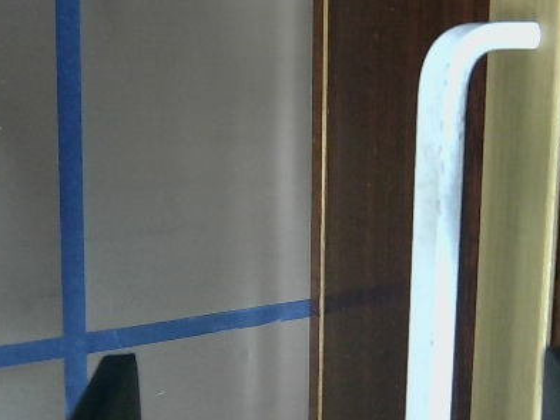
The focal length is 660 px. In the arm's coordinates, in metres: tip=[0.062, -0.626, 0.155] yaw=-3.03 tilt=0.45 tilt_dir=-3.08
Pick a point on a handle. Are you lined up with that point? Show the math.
Handle: pixel (453, 54)
Going straight down, the gripper lands at: (160, 211)
Gap right in the image ≈ 0.042 m
Gap up in the image ≈ 0.074 m
Image right, in the arm's axes = (cos(yaw), sin(yaw)) = (cos(-3.03), sin(-3.03)) = (-0.994, -0.111)
Image up, in the arm's axes = (-sin(yaw), cos(yaw)) = (0.111, -0.994)
Move = gap right × image right + gap up × image up = 0.042 × (-0.994, -0.111) + 0.074 × (0.111, -0.994) = (-0.034, -0.078) m
Target = tip + move = (0.062, -0.626) + (-0.034, -0.078) = (0.028, -0.704) m
Distance to move = √((-0.034)² + (-0.078)²) = 0.085 m
Lined up (within 0.02 m)? 0.085 ≥ 0.02, so no
